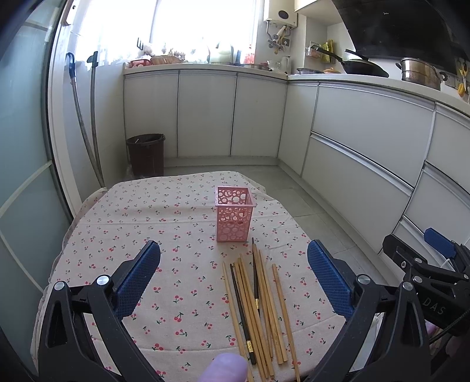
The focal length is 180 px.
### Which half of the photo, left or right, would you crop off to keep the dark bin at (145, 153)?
right

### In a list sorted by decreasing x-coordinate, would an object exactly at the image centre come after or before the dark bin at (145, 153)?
before

